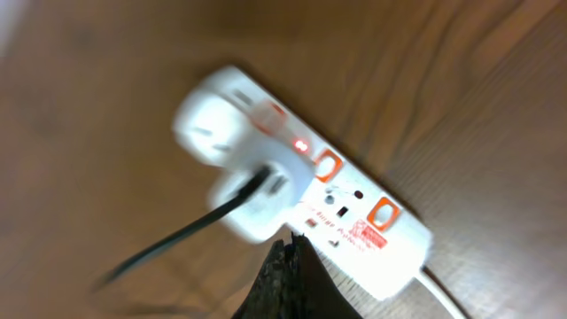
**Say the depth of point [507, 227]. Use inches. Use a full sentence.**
Looking through the camera, point [507, 227] is about 8.5 in away.

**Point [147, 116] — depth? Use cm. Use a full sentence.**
In camera coordinates, point [147, 116] has a depth of 25.6 cm.

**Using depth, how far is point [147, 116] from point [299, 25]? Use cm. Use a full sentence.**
Going straight from point [147, 116] to point [299, 25] covers 15.3 cm.

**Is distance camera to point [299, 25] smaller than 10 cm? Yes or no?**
no

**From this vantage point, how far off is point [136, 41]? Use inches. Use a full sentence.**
In this image, the depth of point [136, 41] is roughly 9.7 in.

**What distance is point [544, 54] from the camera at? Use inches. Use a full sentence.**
The camera is separated from point [544, 54] by 7.7 in.

